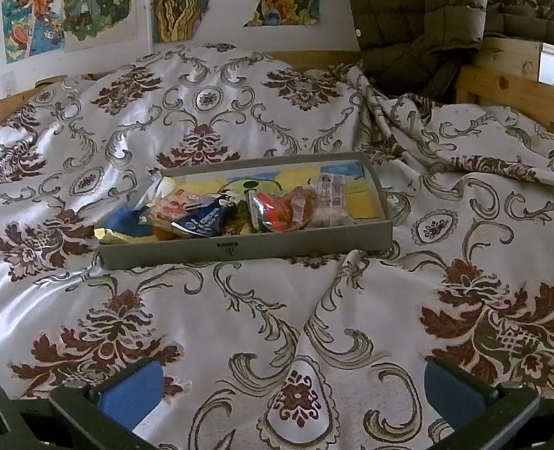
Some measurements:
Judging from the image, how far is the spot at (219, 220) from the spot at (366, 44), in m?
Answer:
About 0.720 meters apart.
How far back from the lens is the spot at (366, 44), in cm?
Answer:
Depth: 95.8 centimeters.
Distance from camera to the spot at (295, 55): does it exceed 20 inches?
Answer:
Yes.
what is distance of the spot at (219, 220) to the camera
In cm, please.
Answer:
I'd estimate 49.5 centimeters.
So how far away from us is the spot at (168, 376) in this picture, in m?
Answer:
The spot at (168, 376) sits about 0.303 meters away.
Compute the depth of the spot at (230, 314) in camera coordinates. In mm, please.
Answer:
Somewhere near 381 millimeters.
